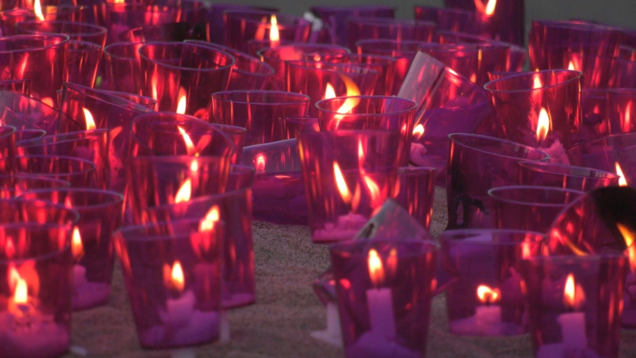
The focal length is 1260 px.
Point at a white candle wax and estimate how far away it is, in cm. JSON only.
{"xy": [381, 313], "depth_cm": 72.7}
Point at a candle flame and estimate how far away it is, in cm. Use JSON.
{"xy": [342, 184], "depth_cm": 84.4}
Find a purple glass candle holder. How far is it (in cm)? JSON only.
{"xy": [173, 281], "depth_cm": 71.9}
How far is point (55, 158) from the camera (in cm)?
87.6
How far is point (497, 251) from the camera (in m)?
0.796
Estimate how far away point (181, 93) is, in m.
1.098
